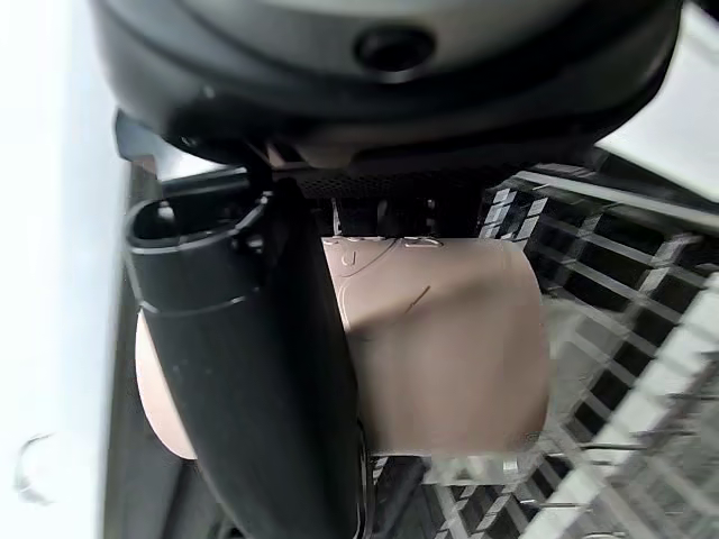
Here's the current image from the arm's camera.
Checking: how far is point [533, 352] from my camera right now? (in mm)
93
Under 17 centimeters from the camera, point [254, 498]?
Yes.
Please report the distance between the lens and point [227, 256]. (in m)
0.054
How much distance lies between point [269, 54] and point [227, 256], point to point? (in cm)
2.9
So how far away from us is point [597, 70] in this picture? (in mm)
46
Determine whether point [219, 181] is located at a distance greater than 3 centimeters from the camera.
Yes.
